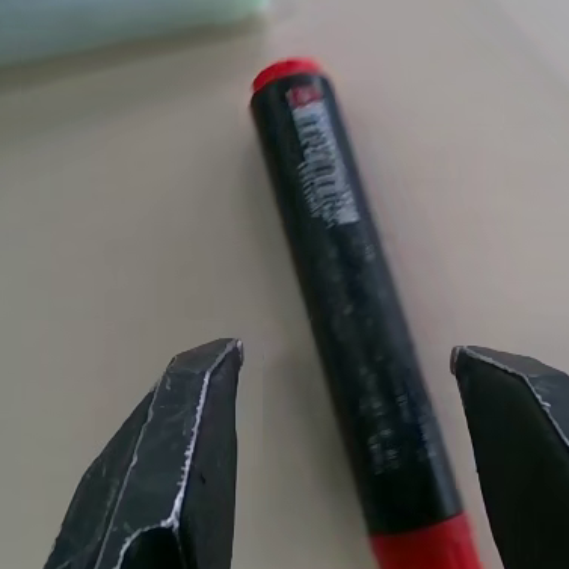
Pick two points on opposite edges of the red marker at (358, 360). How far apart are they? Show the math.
Physical span: about 1.9 cm
Endpoints: (323, 371), (412, 344)
Span in the image = sqrt((412 - 323)^2 + (371 - 344)^2) = 93 px
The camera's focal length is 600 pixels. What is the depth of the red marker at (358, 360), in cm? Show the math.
Distance = focal length * physical span / span in the image = 600 * 1.9 / 93 = 12.3 cm
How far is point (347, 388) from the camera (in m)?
0.12
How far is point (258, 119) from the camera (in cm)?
13.2
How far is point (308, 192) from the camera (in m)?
0.12
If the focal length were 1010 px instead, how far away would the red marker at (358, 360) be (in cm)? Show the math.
Distance = focal length * physical span / span in the image = 1010 * 1.9 / 93 = 20.6 cm
